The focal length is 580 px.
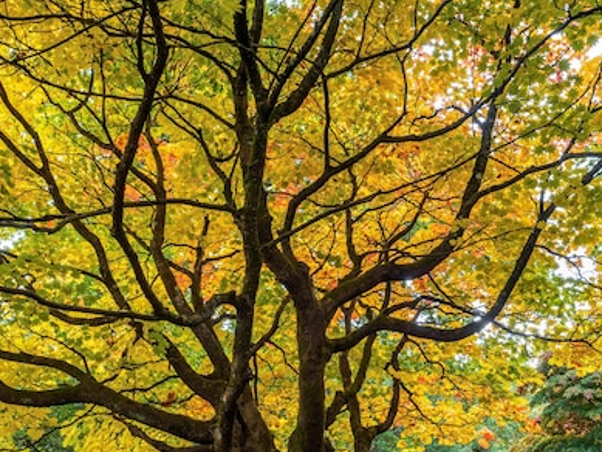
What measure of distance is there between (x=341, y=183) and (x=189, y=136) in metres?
1.26

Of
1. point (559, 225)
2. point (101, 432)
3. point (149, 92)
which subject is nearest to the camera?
point (149, 92)

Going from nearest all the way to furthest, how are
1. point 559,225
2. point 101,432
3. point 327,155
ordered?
1. point 327,155
2. point 559,225
3. point 101,432

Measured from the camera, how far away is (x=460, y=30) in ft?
11.2

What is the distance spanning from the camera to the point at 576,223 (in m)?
3.68

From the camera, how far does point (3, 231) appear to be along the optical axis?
598 centimetres

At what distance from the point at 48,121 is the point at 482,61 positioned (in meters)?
3.92

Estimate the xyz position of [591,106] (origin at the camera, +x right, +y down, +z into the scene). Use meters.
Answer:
(1.73, -0.71, 3.35)

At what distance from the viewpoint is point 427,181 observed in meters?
4.39

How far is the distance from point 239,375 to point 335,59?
2147 mm

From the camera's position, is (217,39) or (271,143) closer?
(217,39)

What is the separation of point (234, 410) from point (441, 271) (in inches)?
112

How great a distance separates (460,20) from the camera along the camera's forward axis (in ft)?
11.2

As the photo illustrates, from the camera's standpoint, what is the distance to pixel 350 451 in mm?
7958

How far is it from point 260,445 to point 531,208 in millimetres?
2970

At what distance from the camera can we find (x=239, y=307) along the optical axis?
133 inches

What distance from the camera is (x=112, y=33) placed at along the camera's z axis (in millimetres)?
2431

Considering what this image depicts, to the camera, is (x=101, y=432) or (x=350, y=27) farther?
(x=101, y=432)

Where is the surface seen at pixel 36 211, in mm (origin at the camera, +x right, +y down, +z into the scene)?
(-2305, -118, 5301)

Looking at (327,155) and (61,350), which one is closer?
(327,155)

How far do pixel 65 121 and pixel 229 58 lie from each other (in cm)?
241

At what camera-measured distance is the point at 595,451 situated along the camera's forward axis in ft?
37.5

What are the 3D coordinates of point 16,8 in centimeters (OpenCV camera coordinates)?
(-141, -107, 307)
